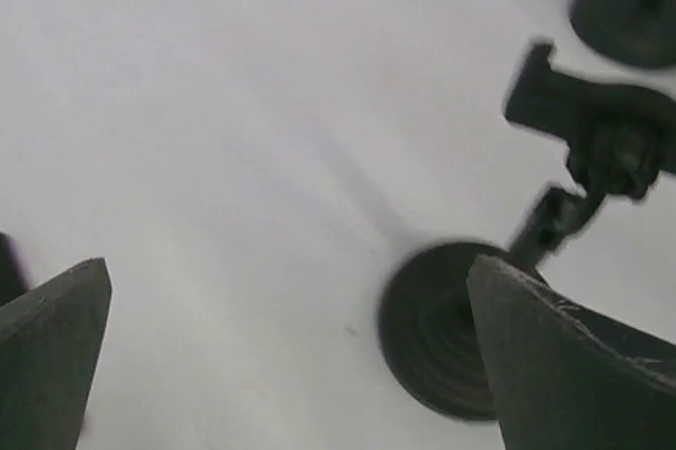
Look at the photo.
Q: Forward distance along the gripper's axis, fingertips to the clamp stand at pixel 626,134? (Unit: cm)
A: About 6 centimetres.
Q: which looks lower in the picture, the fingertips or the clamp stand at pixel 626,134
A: The fingertips.
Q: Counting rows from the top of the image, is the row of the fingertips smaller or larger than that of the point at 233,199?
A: Larger.
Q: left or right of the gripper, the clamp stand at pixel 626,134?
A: Right!
